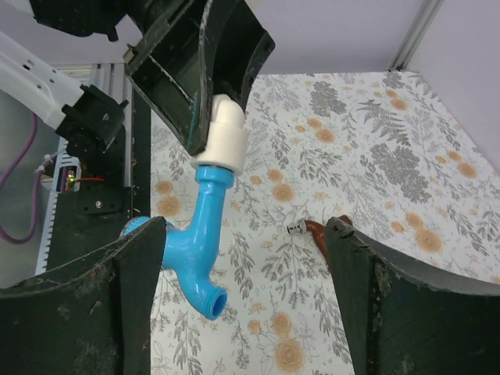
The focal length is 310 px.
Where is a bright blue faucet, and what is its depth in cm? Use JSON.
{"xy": [191, 249], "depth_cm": 19.0}
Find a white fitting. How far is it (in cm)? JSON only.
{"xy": [224, 151], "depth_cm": 20.2}
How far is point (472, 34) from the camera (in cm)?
66.2
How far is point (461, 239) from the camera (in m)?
0.54
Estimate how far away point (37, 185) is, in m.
0.51
